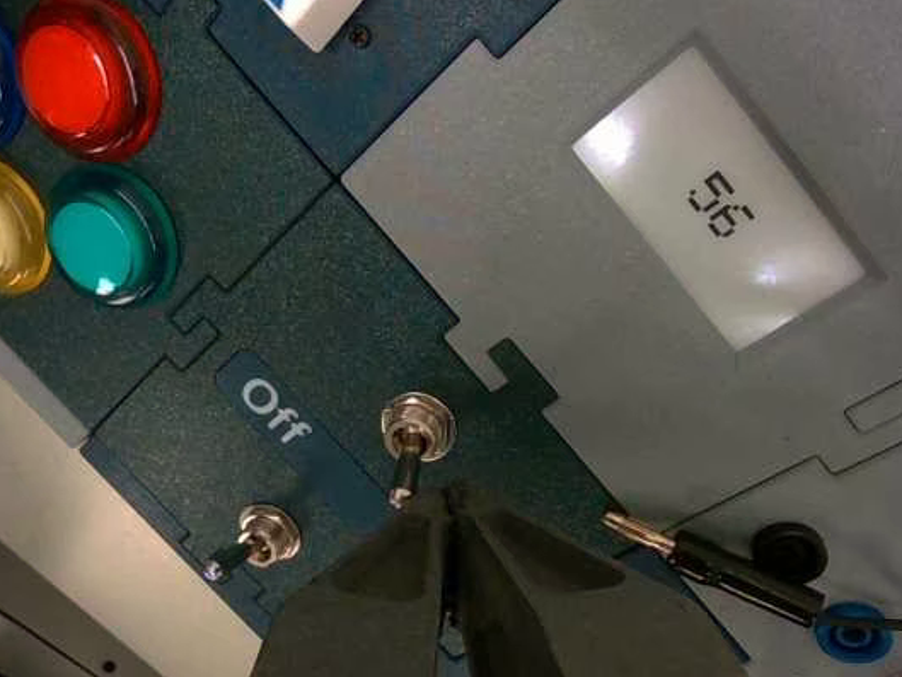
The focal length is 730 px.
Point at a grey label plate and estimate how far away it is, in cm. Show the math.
Location: (718, 198)
Endpoints: (631, 94), (801, 314)
Size in the image = sqrt((801 - 631)^2 + (314 - 94)^2) = 278 px
Real size ≈ 5.2 cm
Depth = focal length * real size / size in the image = 730 * 5.2 / 278 = 13.7 cm
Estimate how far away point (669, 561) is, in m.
0.16
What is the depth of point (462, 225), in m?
0.15
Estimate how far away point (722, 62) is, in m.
0.12
